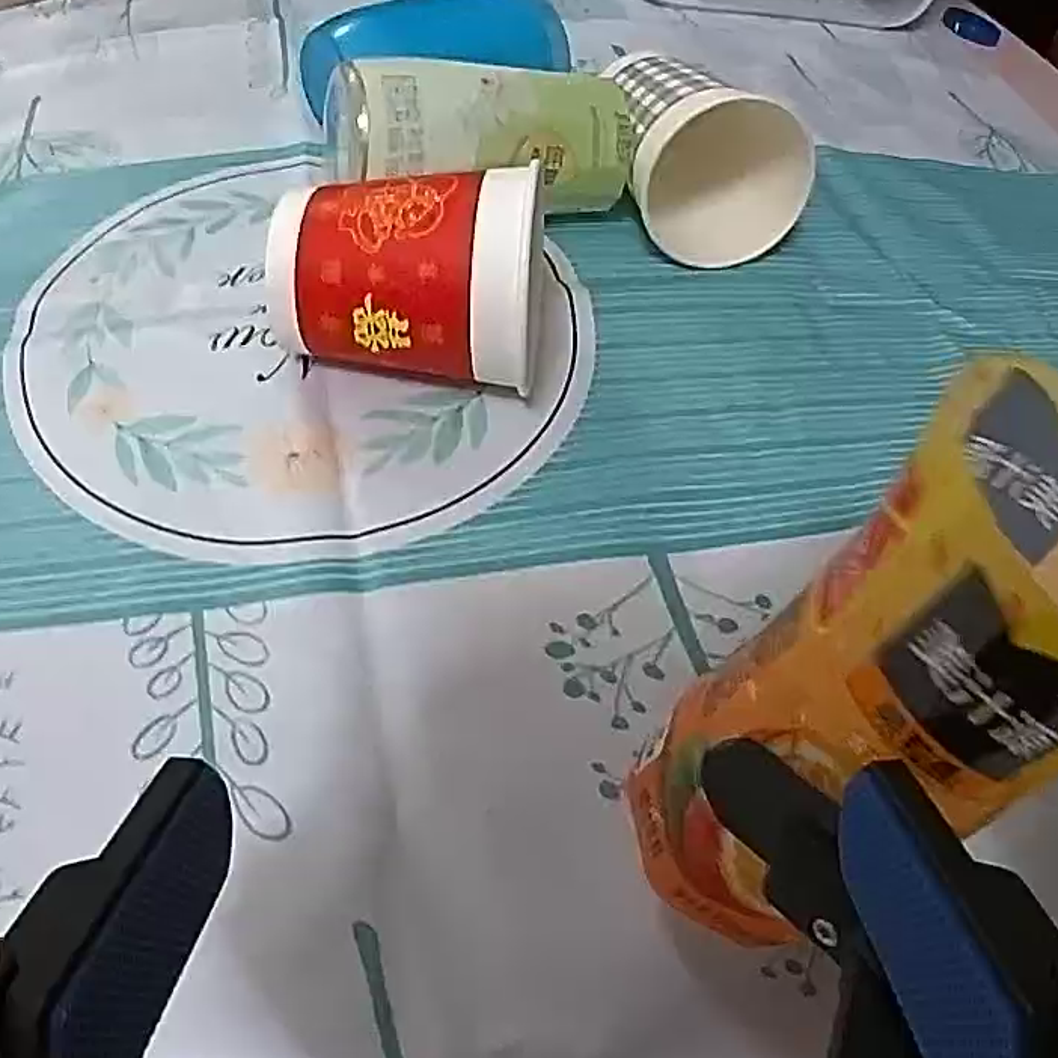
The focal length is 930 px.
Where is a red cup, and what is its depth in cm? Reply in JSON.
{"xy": [398, 273], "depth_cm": 24.6}
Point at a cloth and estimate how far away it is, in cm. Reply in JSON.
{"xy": [440, 927], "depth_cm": 19.1}
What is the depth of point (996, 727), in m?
0.115
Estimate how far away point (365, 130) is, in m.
0.283
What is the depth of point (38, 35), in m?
0.429
